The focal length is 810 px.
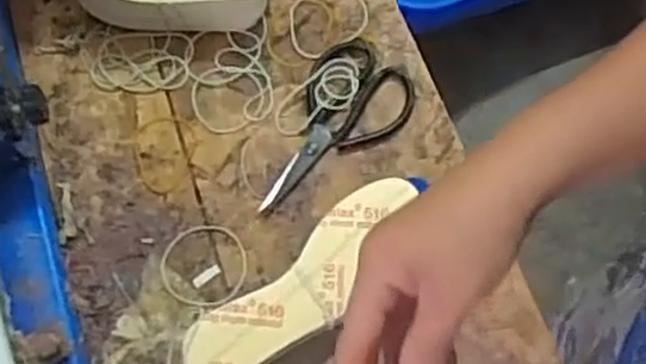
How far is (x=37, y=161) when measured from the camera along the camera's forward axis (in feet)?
2.237

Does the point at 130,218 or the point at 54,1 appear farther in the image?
the point at 54,1

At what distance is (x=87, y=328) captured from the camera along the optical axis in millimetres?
667

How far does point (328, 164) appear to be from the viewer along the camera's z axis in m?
0.705

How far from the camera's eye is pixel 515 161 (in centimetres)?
39.2

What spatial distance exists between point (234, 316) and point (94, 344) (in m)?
0.123

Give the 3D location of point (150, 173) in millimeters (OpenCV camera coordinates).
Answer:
(-152, -8, 717)

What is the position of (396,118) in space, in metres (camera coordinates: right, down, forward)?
(0.066, -0.057, 0.721)

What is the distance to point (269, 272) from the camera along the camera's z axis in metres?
0.688

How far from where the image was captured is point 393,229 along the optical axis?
398 mm

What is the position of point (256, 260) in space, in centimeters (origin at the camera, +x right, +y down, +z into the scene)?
(-5.6, 6.6, 68.9)

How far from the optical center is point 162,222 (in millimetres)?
702

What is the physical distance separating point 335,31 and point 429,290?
41.5cm

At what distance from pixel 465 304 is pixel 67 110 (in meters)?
0.479

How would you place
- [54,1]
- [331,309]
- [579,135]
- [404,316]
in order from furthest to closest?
[54,1]
[331,309]
[404,316]
[579,135]

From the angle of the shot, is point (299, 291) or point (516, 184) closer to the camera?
point (516, 184)

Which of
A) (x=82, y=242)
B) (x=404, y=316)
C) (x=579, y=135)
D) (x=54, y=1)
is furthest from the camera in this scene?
(x=54, y=1)

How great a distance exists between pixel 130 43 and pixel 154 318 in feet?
0.842

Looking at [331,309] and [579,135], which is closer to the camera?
[579,135]

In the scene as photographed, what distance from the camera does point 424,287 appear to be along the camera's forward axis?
38.5 centimetres

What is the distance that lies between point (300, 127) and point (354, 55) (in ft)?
0.276

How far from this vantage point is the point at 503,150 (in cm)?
39.4

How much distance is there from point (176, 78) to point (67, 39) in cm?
11.4
